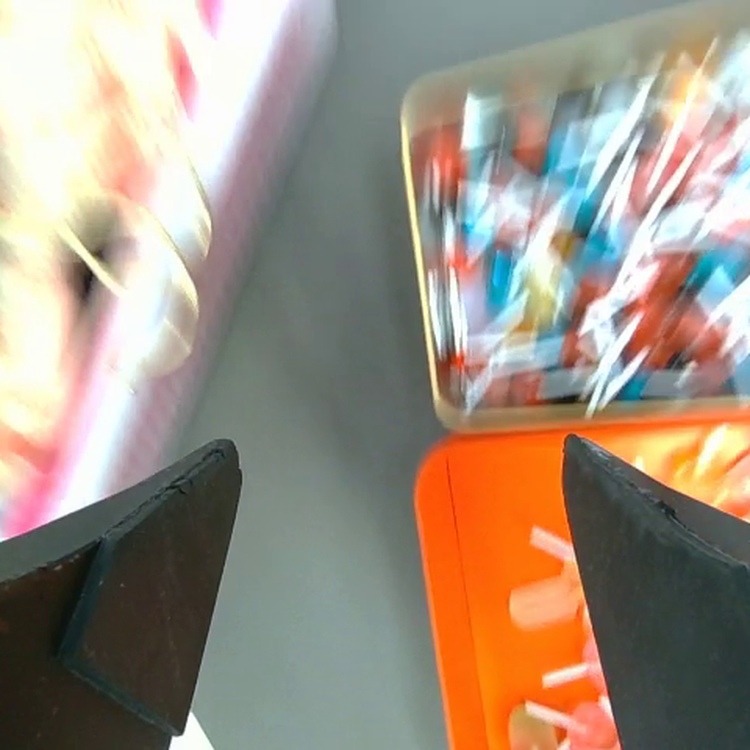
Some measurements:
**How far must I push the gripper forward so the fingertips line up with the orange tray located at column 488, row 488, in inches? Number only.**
2.2

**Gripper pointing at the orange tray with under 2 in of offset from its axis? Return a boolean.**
false

